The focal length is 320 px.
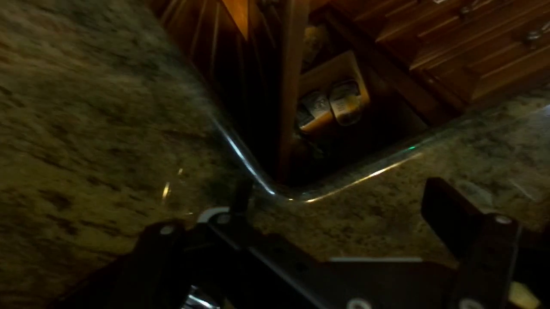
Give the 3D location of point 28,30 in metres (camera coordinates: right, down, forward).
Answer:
(-0.209, -0.105, 0.265)

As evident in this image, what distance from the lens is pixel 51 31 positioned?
268 millimetres

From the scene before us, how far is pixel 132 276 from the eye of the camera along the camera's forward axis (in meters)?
0.087

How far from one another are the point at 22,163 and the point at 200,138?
185 millimetres

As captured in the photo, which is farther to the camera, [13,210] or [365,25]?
[365,25]

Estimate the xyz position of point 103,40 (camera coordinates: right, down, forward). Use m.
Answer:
(-0.153, -0.102, 0.278)

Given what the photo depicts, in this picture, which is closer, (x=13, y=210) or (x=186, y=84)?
(x=186, y=84)

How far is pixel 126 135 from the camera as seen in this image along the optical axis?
1.091ft

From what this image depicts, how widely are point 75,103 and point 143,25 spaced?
10.5cm

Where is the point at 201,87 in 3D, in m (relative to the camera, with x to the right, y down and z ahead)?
(-0.078, -0.070, 0.323)

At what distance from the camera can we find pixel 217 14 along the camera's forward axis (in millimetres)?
781

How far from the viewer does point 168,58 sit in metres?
0.297

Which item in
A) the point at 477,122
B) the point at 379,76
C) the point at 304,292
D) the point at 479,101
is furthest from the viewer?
the point at 379,76

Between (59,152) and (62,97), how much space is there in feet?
0.213

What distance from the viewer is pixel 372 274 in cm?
9.1

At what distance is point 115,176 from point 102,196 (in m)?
0.035

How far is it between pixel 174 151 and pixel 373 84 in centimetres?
50.5

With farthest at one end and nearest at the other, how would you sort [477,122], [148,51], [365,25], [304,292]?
[365,25]
[477,122]
[148,51]
[304,292]

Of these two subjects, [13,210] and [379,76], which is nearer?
[13,210]

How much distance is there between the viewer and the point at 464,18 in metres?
0.586

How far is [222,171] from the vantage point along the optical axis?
0.378m

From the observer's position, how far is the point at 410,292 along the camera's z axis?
0.084 meters

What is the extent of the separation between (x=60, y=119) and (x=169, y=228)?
0.906ft
